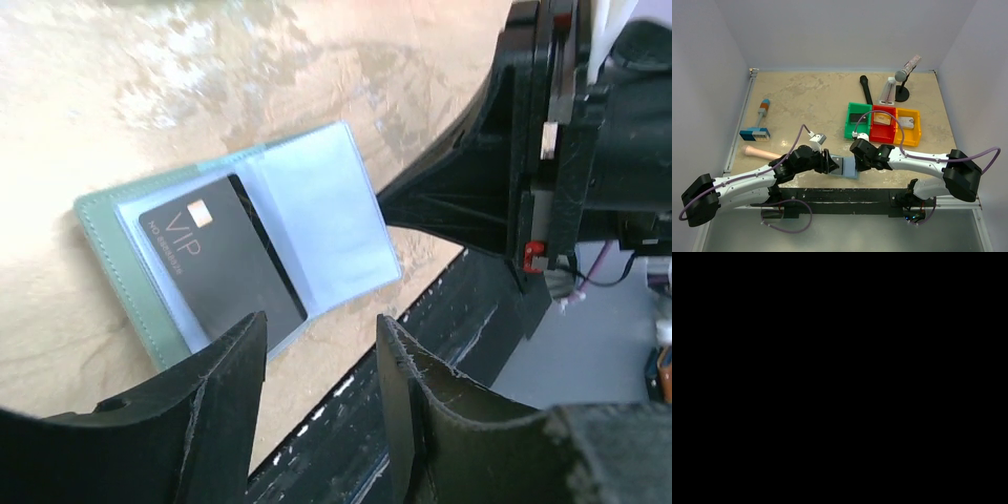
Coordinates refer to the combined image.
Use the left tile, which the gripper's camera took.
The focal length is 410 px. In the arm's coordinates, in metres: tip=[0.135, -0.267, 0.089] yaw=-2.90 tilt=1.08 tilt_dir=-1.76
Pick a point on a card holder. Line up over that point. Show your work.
Card holder: at (316, 201)
Going straight down, the gripper lands at: (231, 313)
Error right in the image ≈ 0.037 m
Error up in the image ≈ 0.060 m
Image right, in the arm's axes = (cos(yaw), sin(yaw)) = (cos(-2.90), sin(-2.90)) = (-0.971, -0.239)
Image up, in the arm's axes = (-sin(yaw), cos(yaw)) = (0.239, -0.971)
Move = error right * image right + error up * image up = 0.037 * (-0.971, -0.239) + 0.060 * (0.239, -0.971) = (-0.022, -0.067) m
Goal = tip + move = (0.135, -0.267) + (-0.022, -0.067) = (0.113, -0.334) m
Length of the move = sqrt((-0.022)^2 + (-0.067)^2) = 0.071 m
Lined up before moving (within 0.02 m)? 0.071 >= 0.02, so no
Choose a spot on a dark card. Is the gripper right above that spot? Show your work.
Dark card: at (226, 268)
Going straight down, the gripper lands at: (231, 313)
Error right in the image ≈ -0.009 m
Error up in the image ≈ 0.023 m
Image right, in the arm's axes = (cos(yaw), sin(yaw)) = (cos(-2.90), sin(-2.90)) = (-0.971, -0.239)
Image up, in the arm's axes = (-sin(yaw), cos(yaw)) = (0.239, -0.971)
Move = error right * image right + error up * image up = -0.009 * (-0.971, -0.239) + 0.023 * (0.239, -0.971) = (0.014, -0.020) m
Goal = tip + move = (0.135, -0.267) + (0.014, -0.020) = (0.149, -0.287) m
Length of the move = sqrt(0.014^2 + (-0.020)^2) = 0.024 m
Lined up (within 0.02 m)? 0.024 >= 0.02, so no
